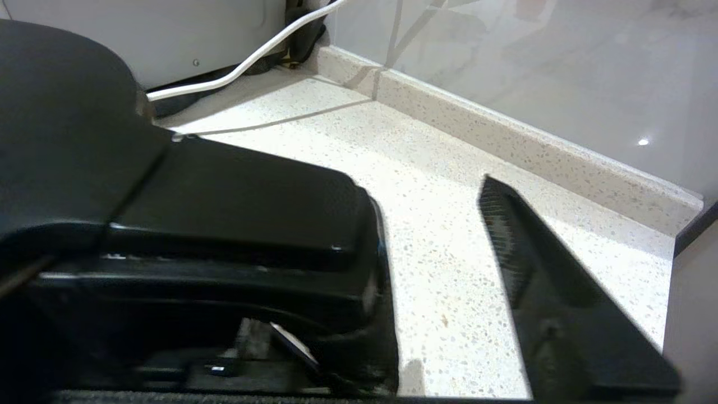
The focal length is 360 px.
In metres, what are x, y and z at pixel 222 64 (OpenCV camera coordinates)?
(-0.175, -0.178, 0.453)

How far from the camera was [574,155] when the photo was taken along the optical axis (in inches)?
15.45

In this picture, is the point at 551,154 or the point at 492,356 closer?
the point at 492,356

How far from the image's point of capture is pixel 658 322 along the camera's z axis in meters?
0.286

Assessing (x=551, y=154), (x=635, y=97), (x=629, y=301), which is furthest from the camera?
(x=551, y=154)

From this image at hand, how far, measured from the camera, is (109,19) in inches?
12.89

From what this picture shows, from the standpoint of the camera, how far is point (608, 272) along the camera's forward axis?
32.1 cm

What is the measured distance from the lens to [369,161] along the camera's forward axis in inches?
16.06

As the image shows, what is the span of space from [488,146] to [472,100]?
2.40 inches

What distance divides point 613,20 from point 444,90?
187 millimetres

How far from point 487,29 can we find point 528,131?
0.123 meters

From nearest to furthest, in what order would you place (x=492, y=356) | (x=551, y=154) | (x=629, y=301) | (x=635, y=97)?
(x=492, y=356), (x=629, y=301), (x=635, y=97), (x=551, y=154)

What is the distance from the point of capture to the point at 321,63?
0.543 meters

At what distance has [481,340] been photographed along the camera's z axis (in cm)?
25.9

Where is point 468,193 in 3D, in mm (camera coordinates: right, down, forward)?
(114, -13, 386)

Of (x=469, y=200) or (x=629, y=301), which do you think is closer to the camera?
(x=629, y=301)

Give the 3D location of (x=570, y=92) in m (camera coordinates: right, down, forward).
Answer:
(0.221, -0.121, 0.380)

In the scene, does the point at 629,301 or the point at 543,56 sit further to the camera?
the point at 543,56

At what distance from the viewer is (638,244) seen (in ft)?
1.160

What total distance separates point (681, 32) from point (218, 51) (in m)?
0.470

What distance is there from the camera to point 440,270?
30.3 cm

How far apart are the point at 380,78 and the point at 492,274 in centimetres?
31.4

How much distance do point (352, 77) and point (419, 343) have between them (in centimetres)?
39.5
